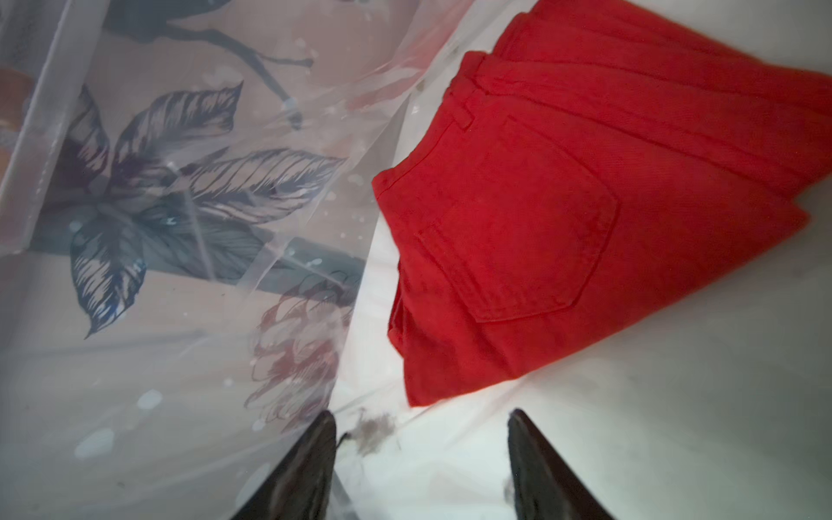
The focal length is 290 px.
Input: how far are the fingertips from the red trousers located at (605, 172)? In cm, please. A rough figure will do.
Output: 18
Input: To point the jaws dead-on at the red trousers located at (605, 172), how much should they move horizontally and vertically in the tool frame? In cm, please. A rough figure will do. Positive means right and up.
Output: (12, 5)
